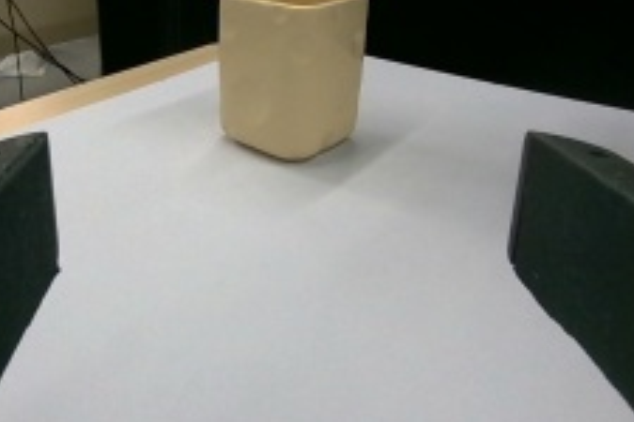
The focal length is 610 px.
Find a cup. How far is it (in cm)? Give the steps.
Position in the image: (291, 68)
Opposite edges: (219, 64), (362, 73)
Span in the image = √((362 - 219)² + (73 - 64)²) = 143 px
True span ≈ 9.8 cm
Depth = focal length × true span / span in the image = 610 × 9.8 / 143 = 41.8 cm
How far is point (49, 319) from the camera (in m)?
0.274
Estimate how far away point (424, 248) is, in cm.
33.0
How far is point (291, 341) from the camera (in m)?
0.265
